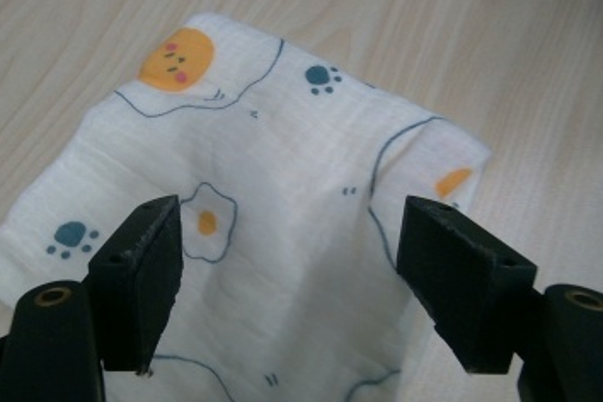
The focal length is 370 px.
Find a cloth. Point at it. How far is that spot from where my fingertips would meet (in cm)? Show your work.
Where the fingertips would meet: pixel (290, 222), depth: about 11.4 cm
Cloth: pixel (256, 215), depth: about 14.2 cm
Forward = object depth - fingertip depth = 14.2 - 11.4 = 2.8 cm
Right of the fingertips: about -1.1 cm
Down from the fingertips: about -0.1 cm
Straight-line distance = sqrt(forward^2 + right^2 + down^2) = sqrt(2.8^2 + (-1.1)^2 + (-0.1)^2) = 3.0 cm
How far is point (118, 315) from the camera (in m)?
0.069
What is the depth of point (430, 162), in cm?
13.2
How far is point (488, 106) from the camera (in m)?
0.160
